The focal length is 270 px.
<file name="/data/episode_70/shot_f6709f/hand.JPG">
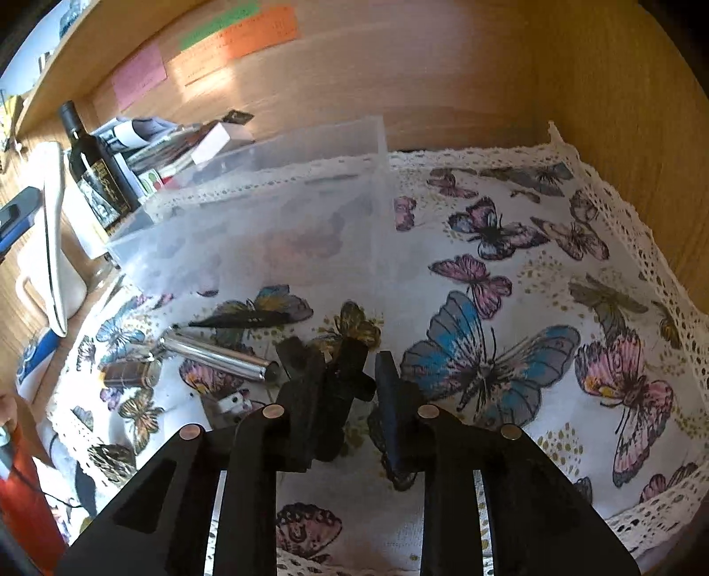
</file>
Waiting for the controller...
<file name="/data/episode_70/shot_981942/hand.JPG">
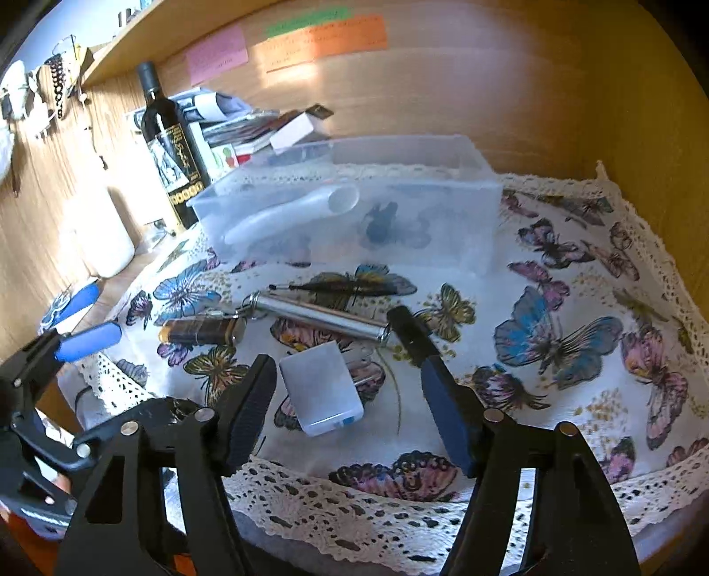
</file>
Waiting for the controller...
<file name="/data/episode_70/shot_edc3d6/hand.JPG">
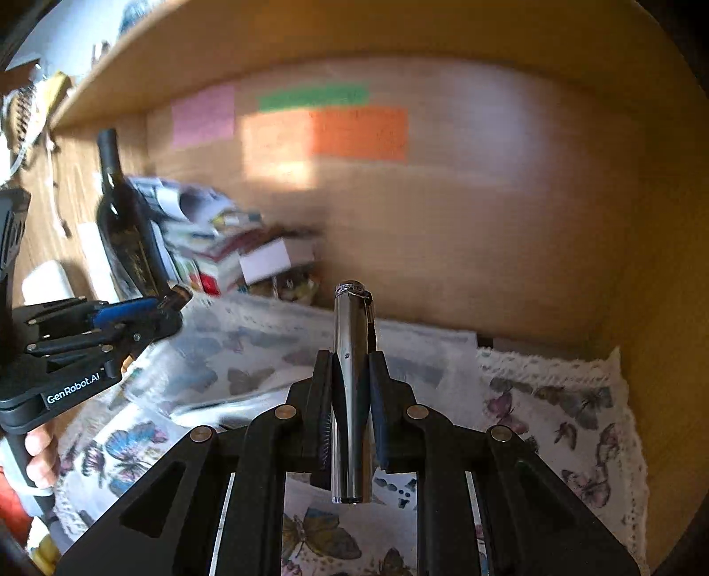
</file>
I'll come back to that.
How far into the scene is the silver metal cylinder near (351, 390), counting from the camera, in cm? 10.5 centimeters
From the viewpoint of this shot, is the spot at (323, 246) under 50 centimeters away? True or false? True
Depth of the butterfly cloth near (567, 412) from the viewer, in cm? 20.6 centimeters
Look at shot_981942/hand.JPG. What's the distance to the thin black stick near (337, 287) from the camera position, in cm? 20.2 centimeters
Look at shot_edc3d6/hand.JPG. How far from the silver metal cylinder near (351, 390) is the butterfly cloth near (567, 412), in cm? 27.6 centimeters
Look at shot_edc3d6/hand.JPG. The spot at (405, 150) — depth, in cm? 26.8 centimeters
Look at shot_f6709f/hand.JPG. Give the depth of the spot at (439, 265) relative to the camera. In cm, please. 17.6 centimeters
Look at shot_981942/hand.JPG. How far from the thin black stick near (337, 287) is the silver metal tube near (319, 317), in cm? 3.7 centimeters
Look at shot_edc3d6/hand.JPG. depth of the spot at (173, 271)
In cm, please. 30.6 centimeters
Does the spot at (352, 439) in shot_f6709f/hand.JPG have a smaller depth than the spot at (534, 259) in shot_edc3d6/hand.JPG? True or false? True
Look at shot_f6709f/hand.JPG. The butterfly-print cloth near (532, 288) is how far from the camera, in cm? 14.5 centimeters
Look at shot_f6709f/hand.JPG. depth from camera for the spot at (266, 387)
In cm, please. 14.1 centimeters
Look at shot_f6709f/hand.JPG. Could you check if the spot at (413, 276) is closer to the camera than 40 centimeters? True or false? True
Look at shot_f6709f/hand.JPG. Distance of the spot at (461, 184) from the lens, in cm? 24.5 centimeters
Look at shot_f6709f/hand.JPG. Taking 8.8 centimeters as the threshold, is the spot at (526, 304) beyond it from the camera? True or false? True
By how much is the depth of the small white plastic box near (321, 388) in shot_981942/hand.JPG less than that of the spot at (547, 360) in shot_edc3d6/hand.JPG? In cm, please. 14.4 centimeters
